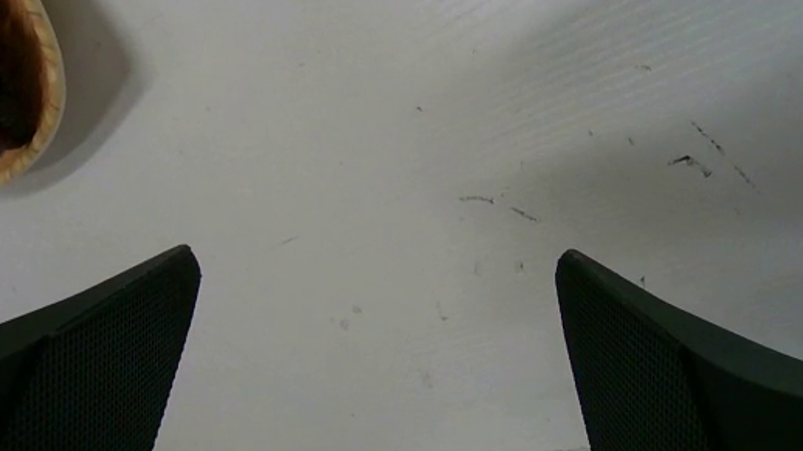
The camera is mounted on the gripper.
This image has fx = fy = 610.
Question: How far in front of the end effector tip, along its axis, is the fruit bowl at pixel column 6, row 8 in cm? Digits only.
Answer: 19.8

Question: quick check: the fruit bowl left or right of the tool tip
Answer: left

